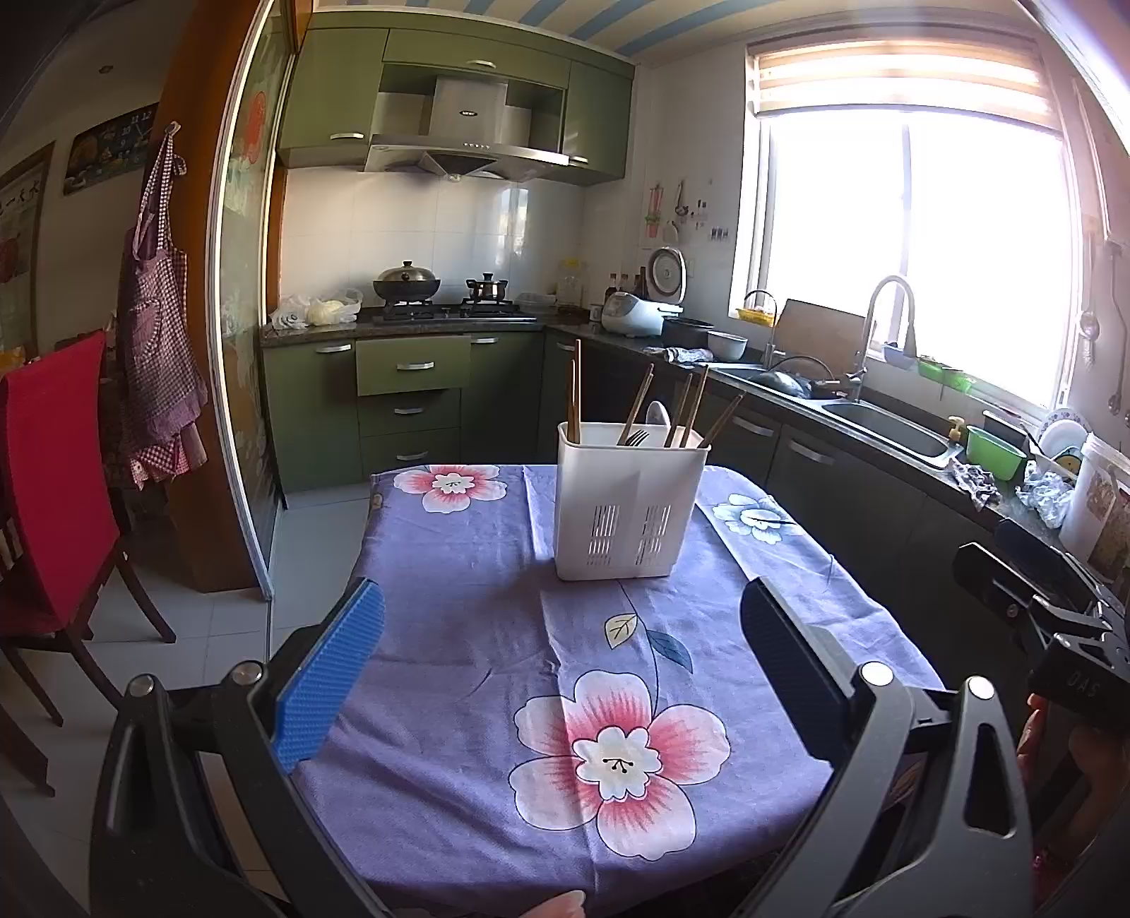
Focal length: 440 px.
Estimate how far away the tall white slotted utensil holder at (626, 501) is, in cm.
44.3
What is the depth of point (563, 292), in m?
2.43
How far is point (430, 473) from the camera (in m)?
0.65
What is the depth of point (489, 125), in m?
1.61
